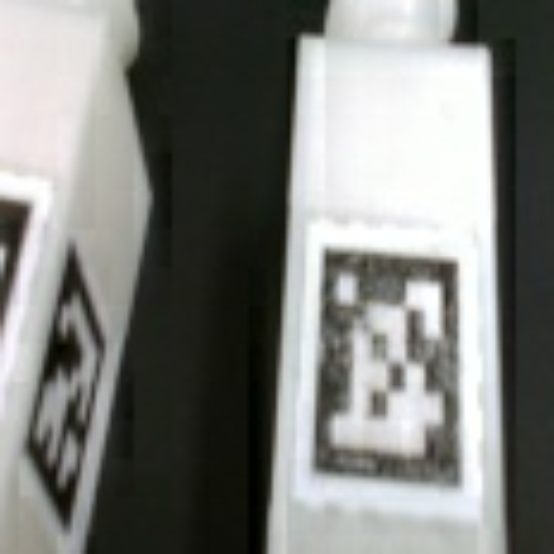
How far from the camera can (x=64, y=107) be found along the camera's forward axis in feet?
0.39

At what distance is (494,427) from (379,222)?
0.02 m

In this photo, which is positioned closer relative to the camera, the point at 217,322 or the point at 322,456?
the point at 322,456

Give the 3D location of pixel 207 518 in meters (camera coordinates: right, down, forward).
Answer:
(-0.012, 0.023, 0.128)

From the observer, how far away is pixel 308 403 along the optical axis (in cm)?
9.9

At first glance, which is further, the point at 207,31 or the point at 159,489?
the point at 207,31

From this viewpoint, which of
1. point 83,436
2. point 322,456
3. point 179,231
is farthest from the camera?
point 179,231

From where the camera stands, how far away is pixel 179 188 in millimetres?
149

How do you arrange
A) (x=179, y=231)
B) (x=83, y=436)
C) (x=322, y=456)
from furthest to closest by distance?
(x=179, y=231) > (x=83, y=436) > (x=322, y=456)

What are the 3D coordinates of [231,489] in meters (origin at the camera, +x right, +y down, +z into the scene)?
(-0.008, 0.020, 0.129)

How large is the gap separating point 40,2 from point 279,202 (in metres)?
0.05

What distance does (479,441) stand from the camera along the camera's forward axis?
0.312 ft

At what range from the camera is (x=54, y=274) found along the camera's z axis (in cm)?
11.1

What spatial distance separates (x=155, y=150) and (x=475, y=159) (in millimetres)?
68

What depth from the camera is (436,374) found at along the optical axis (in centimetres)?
9.9

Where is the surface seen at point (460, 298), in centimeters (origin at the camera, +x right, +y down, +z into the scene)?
(2.5, 0.2, 10.2)

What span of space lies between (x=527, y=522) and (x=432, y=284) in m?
0.04

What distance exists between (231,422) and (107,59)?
40mm

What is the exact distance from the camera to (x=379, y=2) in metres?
0.13

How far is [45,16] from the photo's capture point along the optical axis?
122 mm

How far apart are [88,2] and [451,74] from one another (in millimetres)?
63

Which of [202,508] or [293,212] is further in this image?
[202,508]

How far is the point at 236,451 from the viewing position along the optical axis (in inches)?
5.17
